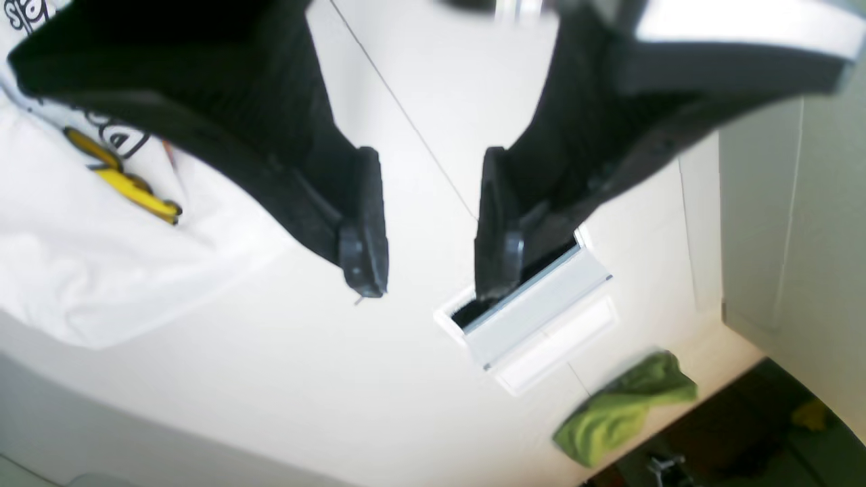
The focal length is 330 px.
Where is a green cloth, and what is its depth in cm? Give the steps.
Location: (622, 408)
Edges: (566, 453), (681, 370)
Size in the image = sqrt((681 - 566)^2 + (453 - 370)^2) = 142 px
Actual size ≈ 28.2 cm
Depth = focal length * actual size / size in the image = 330 * 28.2 / 142 = 65.5 cm
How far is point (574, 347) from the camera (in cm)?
60.4
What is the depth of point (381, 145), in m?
0.321
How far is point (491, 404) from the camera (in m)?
0.620
